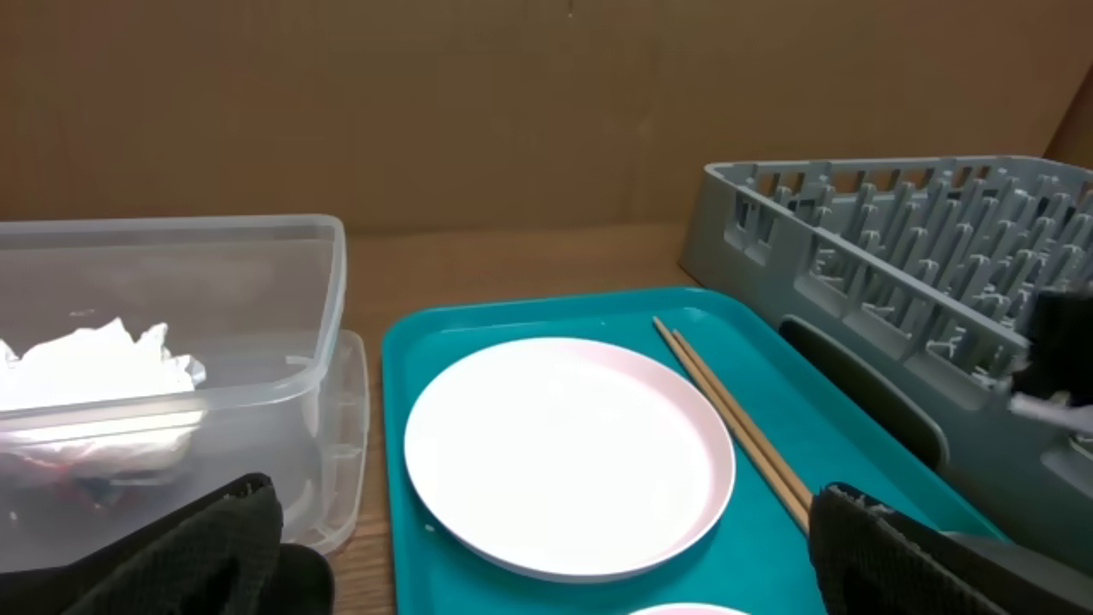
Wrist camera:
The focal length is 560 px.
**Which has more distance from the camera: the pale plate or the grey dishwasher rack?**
The grey dishwasher rack.

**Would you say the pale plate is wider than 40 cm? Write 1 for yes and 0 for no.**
0

